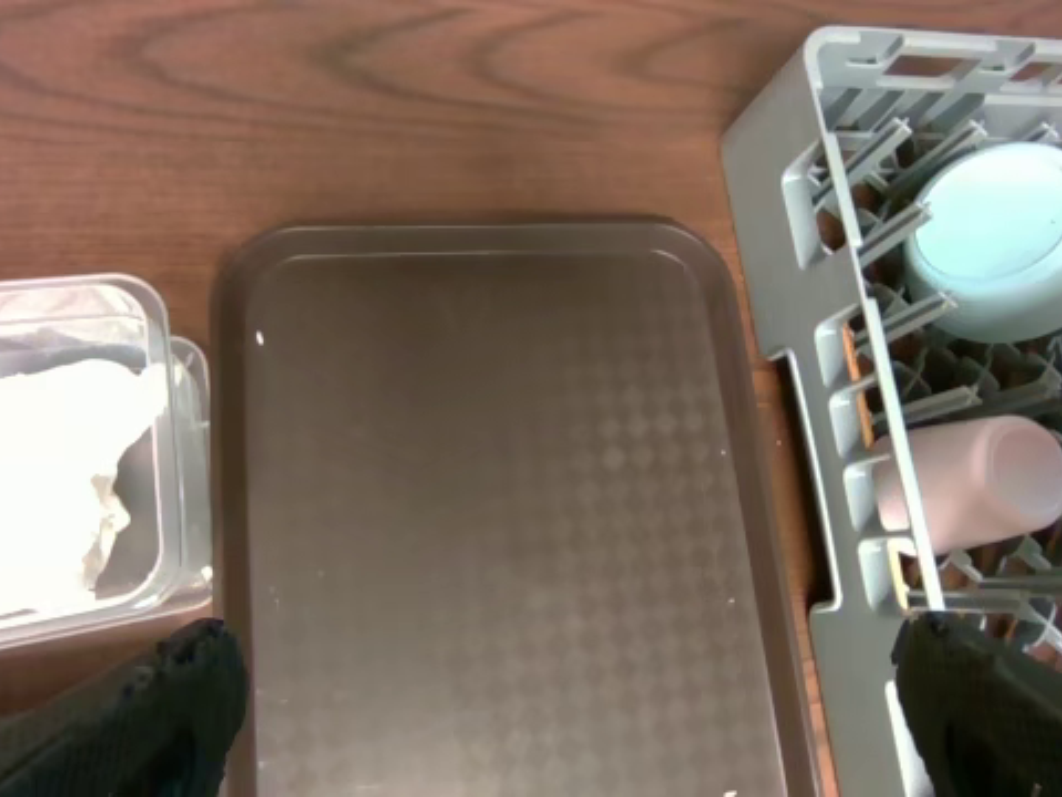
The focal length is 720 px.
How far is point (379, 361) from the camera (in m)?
0.400
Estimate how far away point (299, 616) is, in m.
0.359
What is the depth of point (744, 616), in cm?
41.1
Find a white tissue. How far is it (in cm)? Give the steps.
Location: (65, 417)
Edge pixels: (40, 609), (63, 366)
Size in the image = sqrt((63 - 40)^2 + (609 - 366)^2) = 244 px
Actual size: about 10.8 cm
Depth = focal length * actual size / size in the image = 720 * 10.8 / 244 = 31.9 cm
